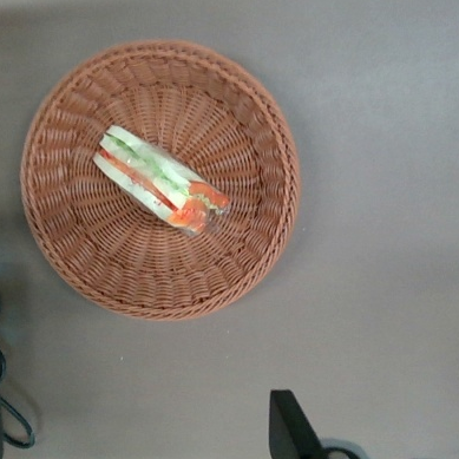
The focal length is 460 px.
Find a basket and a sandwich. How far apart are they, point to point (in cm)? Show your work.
Basket: at (264, 247), depth ≈ 49.8 cm
Sandwich: at (159, 177), depth ≈ 42.3 cm
Difference in the image plane ≈ 12.5 cm
Depth difference = 49.8 − 42.3 = 7.5 cm
Total distance = √(difference in the image plane² + depth difference²) = √(12.5² + 7.5²) = 14.6 cm
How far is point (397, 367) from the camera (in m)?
0.58
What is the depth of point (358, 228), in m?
0.54
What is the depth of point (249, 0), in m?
0.49
